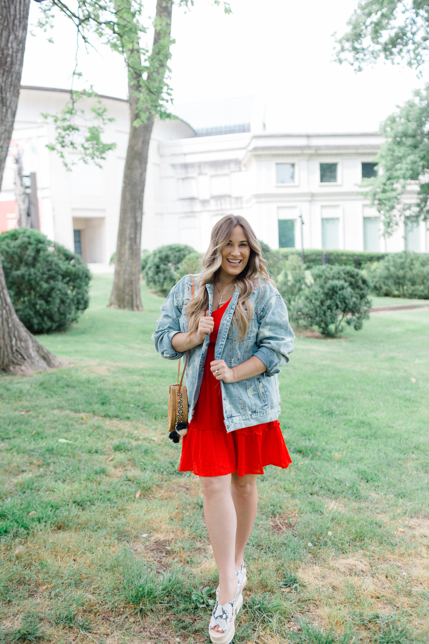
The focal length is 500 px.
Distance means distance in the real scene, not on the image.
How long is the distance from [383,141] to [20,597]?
3388 cm

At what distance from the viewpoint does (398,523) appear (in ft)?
10.8

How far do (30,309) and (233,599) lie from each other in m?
8.34

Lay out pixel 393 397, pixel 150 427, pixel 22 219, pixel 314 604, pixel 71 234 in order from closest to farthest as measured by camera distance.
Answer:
pixel 314 604 → pixel 150 427 → pixel 393 397 → pixel 22 219 → pixel 71 234

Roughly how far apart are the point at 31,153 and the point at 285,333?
31532 mm

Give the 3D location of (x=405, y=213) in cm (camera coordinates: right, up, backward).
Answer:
(1223, 695, -3169)

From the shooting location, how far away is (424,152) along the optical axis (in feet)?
68.9

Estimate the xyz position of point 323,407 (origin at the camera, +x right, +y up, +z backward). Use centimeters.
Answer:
(128, -100, -581)

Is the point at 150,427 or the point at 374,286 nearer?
the point at 150,427

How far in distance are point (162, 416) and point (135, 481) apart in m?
1.59

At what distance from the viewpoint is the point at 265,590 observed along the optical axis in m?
2.65

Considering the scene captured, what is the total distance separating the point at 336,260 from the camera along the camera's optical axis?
26.5 m

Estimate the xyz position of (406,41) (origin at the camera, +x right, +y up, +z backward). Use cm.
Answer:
(432, 631, -1113)

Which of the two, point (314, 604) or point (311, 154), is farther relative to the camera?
point (311, 154)

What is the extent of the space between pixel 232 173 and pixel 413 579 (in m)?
35.4

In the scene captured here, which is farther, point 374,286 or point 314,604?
point 374,286

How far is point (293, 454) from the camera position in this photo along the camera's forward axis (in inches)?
177

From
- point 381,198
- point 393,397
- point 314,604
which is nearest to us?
point 314,604

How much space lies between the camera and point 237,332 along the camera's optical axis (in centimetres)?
247

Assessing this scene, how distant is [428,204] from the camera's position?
87.1ft

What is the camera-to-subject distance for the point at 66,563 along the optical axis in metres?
2.80

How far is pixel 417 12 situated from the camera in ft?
34.1

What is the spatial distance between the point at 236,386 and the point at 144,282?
19273mm
